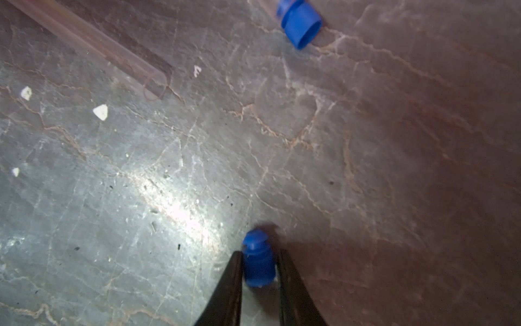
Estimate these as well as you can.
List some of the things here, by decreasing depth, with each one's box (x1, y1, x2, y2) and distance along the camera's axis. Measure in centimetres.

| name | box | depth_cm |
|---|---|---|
| white chip | [93, 104, 108, 121] | 10.6 |
| clear plastic tube | [8, 0, 168, 101] | 10.5 |
| tube with blue cap | [258, 0, 322, 50] | 8.7 |

